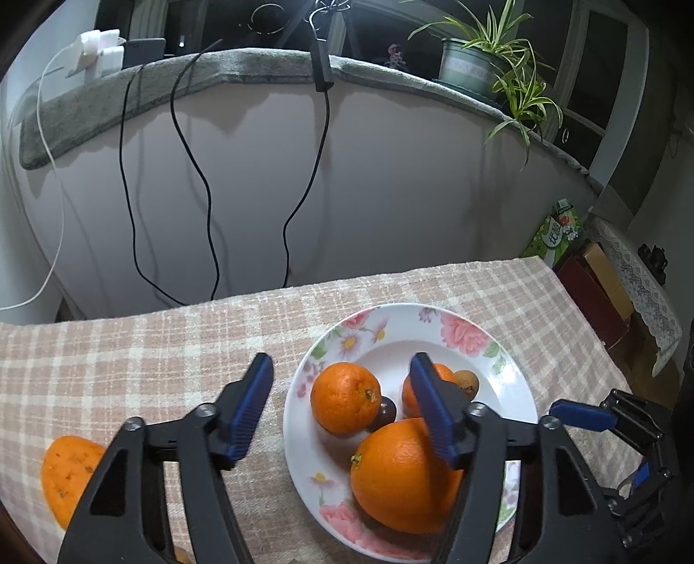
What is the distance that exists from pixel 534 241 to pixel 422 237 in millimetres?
475

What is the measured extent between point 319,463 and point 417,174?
41.5 cm

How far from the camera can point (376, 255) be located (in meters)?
0.507

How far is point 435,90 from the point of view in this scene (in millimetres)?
281

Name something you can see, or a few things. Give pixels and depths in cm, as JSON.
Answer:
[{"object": "tangerine", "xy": [345, 397], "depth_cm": 12.3}, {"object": "flowered plate", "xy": [404, 319], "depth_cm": 19.2}, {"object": "checked tablecloth", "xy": [143, 347], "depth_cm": 16.0}]

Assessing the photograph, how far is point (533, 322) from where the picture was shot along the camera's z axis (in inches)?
10.26

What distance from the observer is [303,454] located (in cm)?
11.8

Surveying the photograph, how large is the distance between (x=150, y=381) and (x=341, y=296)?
0.174 meters

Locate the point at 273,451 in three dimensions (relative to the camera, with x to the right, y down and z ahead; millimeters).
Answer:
(-42, 101, 139)

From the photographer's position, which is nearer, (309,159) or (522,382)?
(522,382)

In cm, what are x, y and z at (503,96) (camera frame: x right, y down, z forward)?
(30.3, -36.0, 33.3)

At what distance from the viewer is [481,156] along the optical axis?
40.1 centimetres

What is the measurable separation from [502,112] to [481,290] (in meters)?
0.369

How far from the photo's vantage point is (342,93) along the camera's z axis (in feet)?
0.864

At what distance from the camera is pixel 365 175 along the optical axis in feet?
1.213

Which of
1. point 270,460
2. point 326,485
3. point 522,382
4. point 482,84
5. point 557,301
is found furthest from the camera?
point 482,84

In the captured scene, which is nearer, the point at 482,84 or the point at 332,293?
the point at 332,293

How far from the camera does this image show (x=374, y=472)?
96 millimetres
